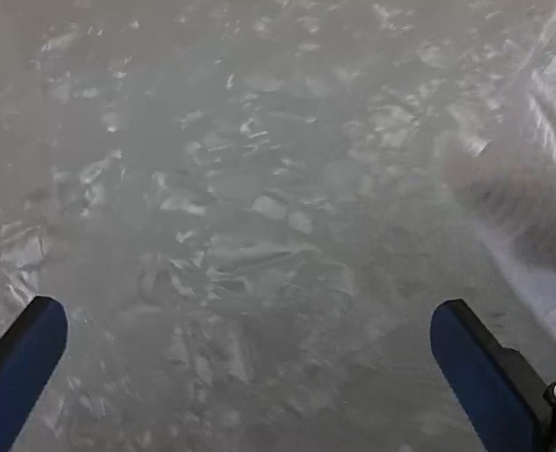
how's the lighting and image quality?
rather dim and a bit soft
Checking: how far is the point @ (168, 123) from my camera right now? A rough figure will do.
19 cm.
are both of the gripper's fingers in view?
yes, both are
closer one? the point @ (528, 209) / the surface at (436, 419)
The surface at (436, 419).
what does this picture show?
a mottled grey surface with shiny pale patches, a see-through whitish material at the right edge, and two dark blue and black gripper fingers at the bottom corners.
